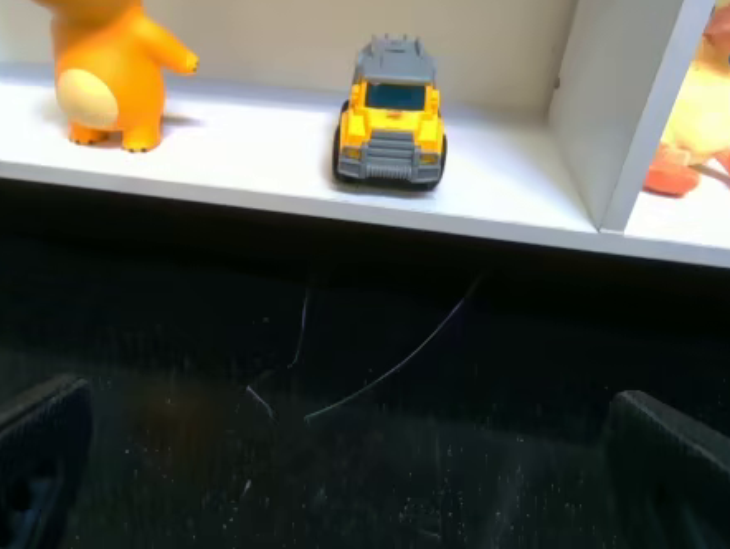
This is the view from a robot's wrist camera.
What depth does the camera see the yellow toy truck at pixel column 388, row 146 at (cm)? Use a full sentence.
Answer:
The depth of the yellow toy truck at pixel column 388, row 146 is 28.4 centimeters.
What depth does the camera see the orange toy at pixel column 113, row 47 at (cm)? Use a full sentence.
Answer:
The depth of the orange toy at pixel column 113, row 47 is 30.8 centimeters.
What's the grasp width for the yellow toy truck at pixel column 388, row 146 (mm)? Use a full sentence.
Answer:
The span of the yellow toy truck at pixel column 388, row 146 from edge to edge is 52 millimeters.
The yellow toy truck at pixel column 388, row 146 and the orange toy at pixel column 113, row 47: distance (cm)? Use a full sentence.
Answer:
A straight line from the yellow toy truck at pixel column 388, row 146 to the orange toy at pixel column 113, row 47 would be 17.0 centimeters long.
